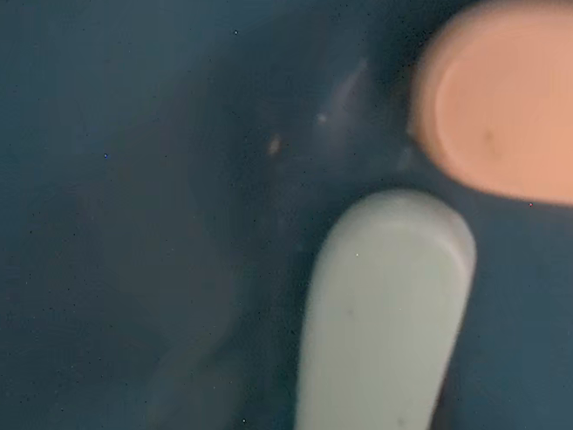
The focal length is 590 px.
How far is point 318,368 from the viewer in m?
0.09

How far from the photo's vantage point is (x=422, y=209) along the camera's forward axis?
3.21 inches

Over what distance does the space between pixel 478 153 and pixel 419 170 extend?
0.01 m

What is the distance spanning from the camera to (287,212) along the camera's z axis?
0.318 ft

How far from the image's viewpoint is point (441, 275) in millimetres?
81

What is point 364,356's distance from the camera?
0.291 ft

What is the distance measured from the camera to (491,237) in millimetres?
83

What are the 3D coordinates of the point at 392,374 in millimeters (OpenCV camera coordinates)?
(17, 22, 88)

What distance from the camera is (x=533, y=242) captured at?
80 mm

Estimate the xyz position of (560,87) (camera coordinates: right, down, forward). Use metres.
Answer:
(0.034, -0.015, 0.067)

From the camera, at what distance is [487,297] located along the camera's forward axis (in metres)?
0.09

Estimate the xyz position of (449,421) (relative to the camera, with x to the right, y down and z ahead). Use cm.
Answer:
(2.7, 3.2, 9.4)

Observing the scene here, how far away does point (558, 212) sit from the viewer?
0.254 feet
